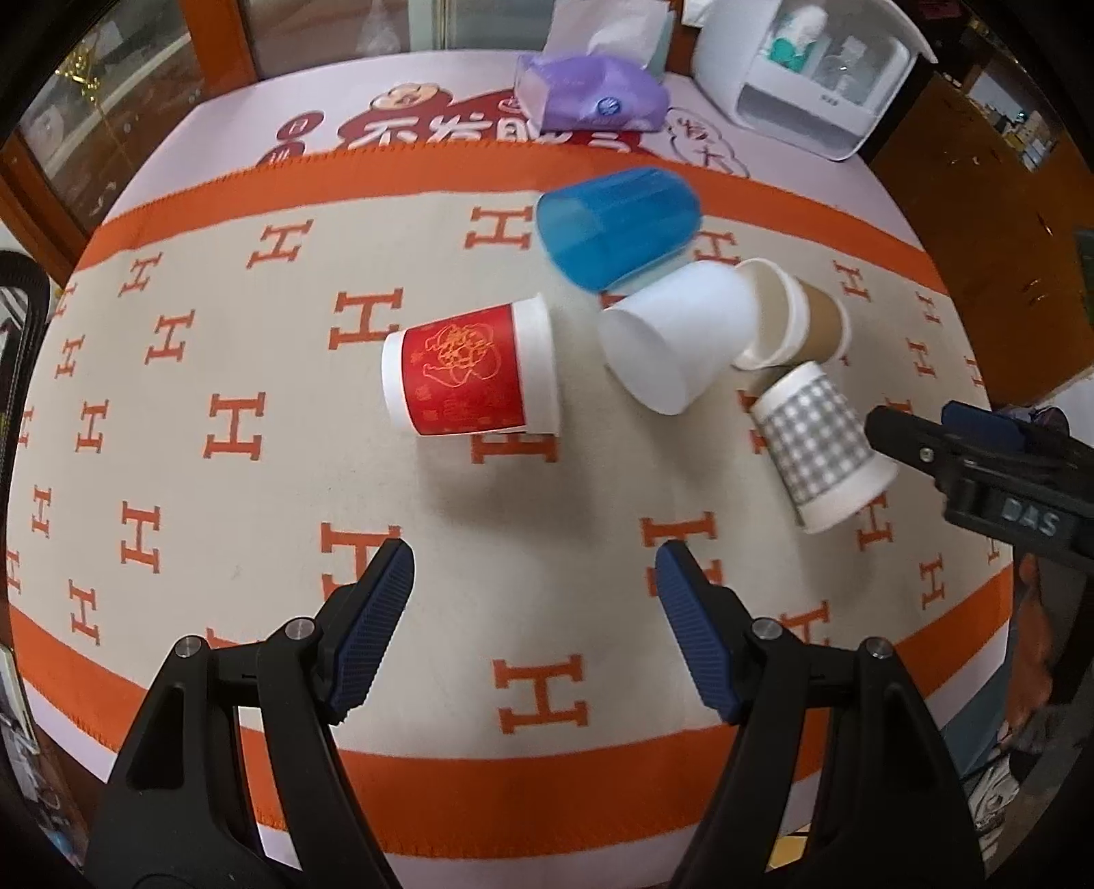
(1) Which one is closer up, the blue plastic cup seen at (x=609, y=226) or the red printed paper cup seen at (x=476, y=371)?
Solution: That's the red printed paper cup.
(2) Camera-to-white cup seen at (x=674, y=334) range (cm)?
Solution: The depth is 20.3 cm.
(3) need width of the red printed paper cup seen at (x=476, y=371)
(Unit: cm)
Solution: Something like 5.6 cm.
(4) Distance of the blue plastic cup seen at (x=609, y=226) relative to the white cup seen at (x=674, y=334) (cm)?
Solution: Approximately 7.9 cm.
